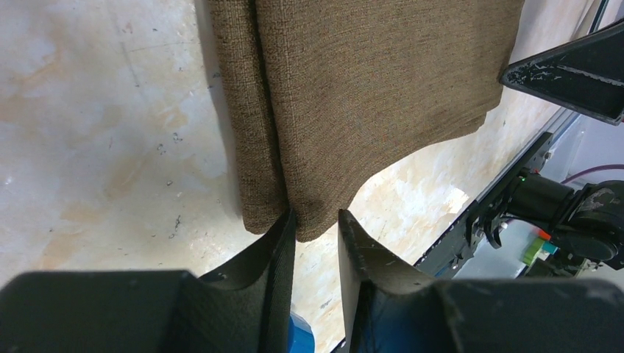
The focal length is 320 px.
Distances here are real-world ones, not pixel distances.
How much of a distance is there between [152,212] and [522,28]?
1.032 feet

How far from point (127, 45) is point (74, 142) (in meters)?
0.04

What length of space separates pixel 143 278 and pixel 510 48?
12.13 inches

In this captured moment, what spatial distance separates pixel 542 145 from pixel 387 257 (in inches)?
18.17

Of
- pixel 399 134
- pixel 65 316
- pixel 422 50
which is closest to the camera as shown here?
pixel 65 316

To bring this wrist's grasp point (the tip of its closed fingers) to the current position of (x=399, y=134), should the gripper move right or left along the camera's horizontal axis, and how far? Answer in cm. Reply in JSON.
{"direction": "right", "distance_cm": 5.4}

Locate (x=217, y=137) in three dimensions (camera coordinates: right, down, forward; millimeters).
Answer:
(-42, -16, 133)

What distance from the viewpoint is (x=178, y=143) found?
0.405ft

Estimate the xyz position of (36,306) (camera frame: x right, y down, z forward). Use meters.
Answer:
(-0.028, 0.013, 0.031)

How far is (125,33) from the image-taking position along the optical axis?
0.10 metres

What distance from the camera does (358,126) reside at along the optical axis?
177mm

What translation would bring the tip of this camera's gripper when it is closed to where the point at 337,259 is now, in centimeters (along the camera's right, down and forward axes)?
(1.5, 4.2, 8.8)

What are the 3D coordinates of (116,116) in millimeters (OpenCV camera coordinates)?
(-68, -20, 106)

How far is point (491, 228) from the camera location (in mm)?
404

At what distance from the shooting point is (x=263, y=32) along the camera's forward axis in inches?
4.56

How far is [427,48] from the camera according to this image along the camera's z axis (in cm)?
19.1

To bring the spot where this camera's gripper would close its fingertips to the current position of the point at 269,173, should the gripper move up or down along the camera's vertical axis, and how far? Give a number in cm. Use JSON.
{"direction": "up", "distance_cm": 2.1}

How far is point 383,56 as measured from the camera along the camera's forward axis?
16.9 centimetres

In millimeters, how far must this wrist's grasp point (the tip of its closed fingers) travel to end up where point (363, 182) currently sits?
63

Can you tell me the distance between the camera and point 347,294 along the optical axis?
0.344ft

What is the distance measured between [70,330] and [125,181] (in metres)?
0.10

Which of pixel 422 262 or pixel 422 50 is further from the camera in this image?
pixel 422 262

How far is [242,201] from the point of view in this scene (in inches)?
5.86

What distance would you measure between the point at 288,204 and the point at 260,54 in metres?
0.07

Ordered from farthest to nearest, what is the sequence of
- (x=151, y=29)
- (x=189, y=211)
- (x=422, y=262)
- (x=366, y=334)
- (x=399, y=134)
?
(x=422, y=262) > (x=399, y=134) > (x=189, y=211) > (x=151, y=29) > (x=366, y=334)

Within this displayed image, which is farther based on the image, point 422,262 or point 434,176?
point 422,262

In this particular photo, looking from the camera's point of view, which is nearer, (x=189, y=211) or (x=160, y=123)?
(x=160, y=123)
